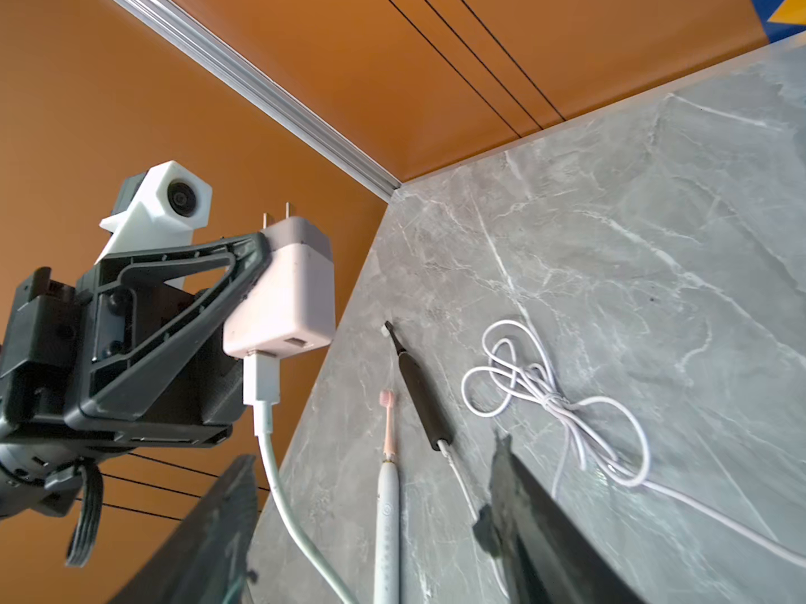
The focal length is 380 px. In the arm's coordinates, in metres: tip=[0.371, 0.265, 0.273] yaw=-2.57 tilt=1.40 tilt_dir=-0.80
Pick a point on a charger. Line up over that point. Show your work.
Charger: pixel (297, 289)
Spot straight below the gripper: below the image
Gap right in the image ≈ -0.018 m
Gap up in the image ≈ 0.058 m
Image right, in the arm's axes = (cos(yaw), sin(yaw)) = (cos(-2.57), sin(-2.57)) = (-0.841, -0.541)
Image up, in the arm's axes = (-sin(yaw), cos(yaw)) = (0.541, -0.841)
Move = gap right × image right + gap up × image up = -0.018 × (-0.841, -0.541) + 0.058 × (0.541, -0.841) = (0.047, -0.039) m
New position = tip + move = (0.371, 0.265) + (0.047, -0.039) = (0.418, 0.226) m
Length of the move = √(0.047² + (-0.039)²) = 0.061 m
Lined up before moving (within 0.02 m)? 0.061 ≥ 0.02, so no
